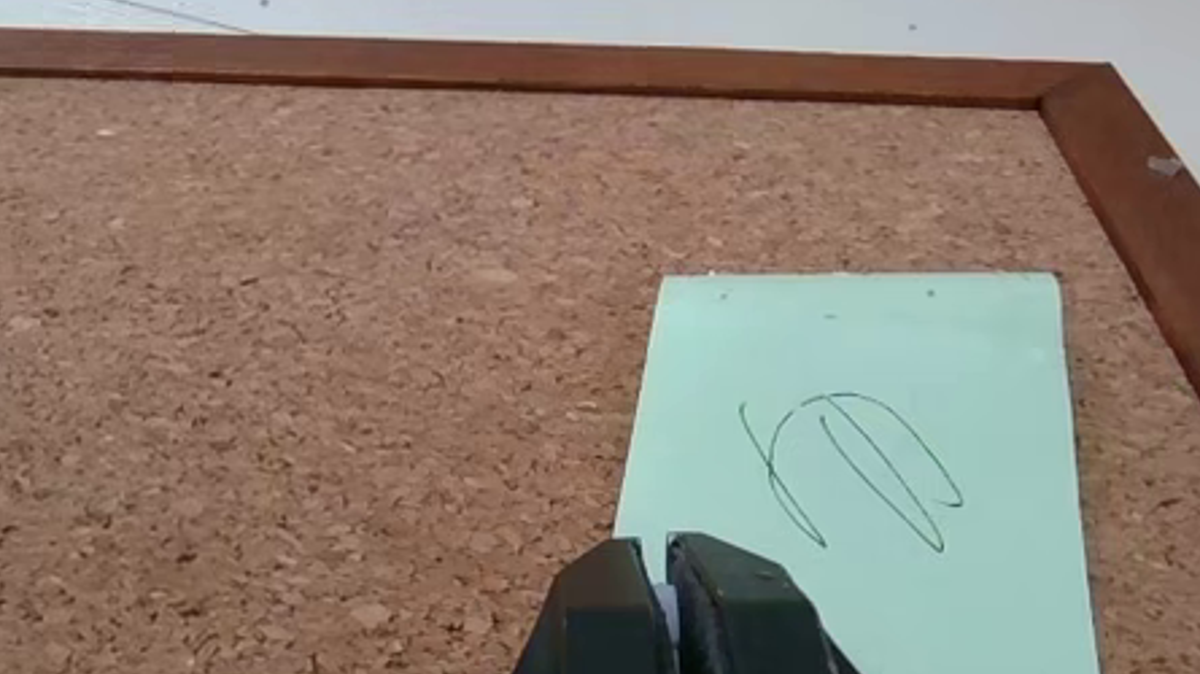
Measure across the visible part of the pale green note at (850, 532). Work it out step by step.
True span ≈ 5.4 cm
Opposite edges: (616, 532), (1080, 532)
Span in the image = 1080 - 616 = 464 px
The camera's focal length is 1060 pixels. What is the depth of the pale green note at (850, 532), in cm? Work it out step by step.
Depth = focal length · true span / span in the image = 1060 · 5.4 / 464 = 12.3 cm
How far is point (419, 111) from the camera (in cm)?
19.8
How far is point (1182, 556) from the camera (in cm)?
12.0
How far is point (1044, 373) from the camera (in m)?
0.140
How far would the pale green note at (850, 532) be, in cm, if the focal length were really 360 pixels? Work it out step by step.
Depth = focal length · true span / span in the image = 360 · 5.4 / 464 = 4.2 cm
